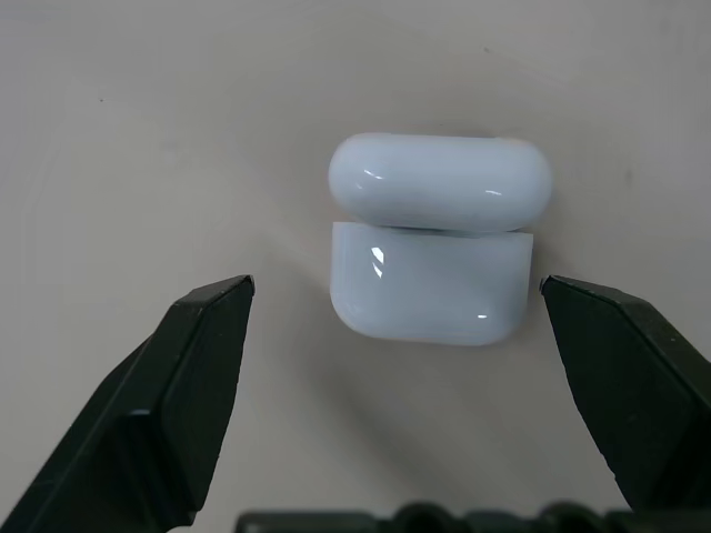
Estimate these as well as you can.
(1) Guess how far the point at 498,109 is from the lens.
Solution: It's about 10.9 cm away.
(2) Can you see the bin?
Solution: no
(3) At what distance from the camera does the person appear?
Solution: I don't see the person anywhere in the frame.
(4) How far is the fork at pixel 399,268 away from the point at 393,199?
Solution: I don't see any fork in this image.
